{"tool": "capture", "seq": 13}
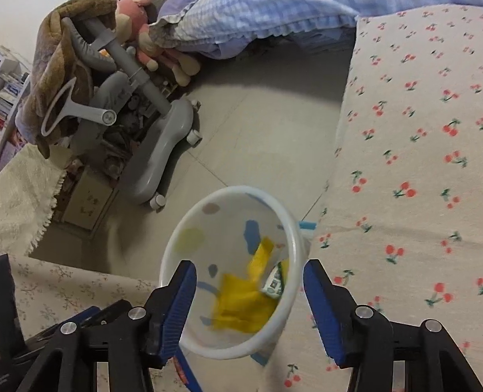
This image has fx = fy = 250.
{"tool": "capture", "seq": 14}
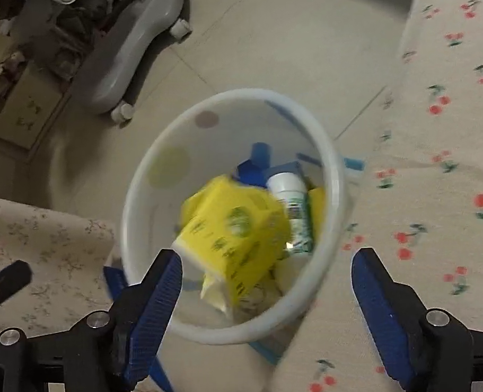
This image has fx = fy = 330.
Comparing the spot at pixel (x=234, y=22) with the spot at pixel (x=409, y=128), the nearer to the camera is the spot at pixel (x=409, y=128).
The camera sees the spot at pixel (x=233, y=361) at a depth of 0.510 metres.
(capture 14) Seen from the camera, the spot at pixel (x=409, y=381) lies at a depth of 0.060 metres.
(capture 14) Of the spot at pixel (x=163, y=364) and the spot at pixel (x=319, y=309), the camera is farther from the spot at pixel (x=163, y=364).
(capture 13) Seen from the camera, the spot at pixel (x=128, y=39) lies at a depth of 1.134 metres.
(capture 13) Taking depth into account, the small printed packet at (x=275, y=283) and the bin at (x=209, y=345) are 0.103 metres apart.
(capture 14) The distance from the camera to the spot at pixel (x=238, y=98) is 0.243 metres.
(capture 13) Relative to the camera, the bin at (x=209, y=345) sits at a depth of 0.215 metres.
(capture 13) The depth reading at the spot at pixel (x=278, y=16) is 0.498 metres.
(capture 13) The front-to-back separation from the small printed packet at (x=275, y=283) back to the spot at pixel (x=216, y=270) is 0.084 metres.
